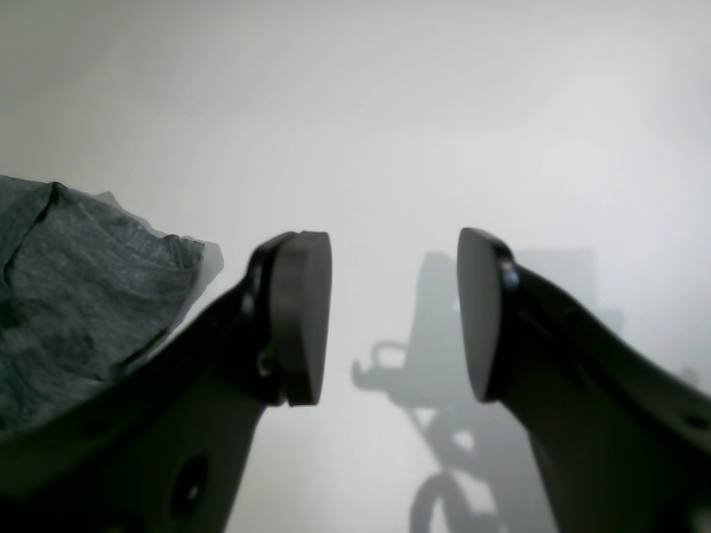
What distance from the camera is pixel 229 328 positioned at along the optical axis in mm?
80

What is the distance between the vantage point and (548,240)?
23.0 cm

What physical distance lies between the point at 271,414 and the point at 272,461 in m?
0.025

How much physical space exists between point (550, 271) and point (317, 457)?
6.60 inches

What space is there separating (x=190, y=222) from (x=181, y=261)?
0.105ft

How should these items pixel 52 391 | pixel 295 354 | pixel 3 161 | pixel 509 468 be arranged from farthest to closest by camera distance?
pixel 3 161 → pixel 52 391 → pixel 509 468 → pixel 295 354

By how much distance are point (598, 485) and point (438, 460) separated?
6.60 inches

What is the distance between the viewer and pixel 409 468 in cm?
21.4

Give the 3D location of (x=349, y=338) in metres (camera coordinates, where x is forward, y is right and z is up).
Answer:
(0.238, -0.003, -0.042)

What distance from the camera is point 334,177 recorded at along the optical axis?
271mm

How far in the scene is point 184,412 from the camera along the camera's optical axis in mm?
66

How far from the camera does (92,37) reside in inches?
14.17

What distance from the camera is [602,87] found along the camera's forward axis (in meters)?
0.246

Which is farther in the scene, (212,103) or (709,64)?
(212,103)

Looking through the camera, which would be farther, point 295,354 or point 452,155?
point 452,155

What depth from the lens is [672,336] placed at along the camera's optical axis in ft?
0.668

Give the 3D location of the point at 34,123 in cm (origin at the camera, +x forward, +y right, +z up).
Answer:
(34.7, -25.8, 11.5)

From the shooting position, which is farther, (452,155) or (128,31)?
(128,31)

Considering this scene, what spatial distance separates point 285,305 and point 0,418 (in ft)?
0.970

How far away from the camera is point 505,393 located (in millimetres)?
89

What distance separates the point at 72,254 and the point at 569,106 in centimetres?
34.4

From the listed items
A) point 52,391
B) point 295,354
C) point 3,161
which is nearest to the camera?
point 295,354

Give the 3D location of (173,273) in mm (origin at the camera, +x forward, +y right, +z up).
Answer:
(263, -112, -4)
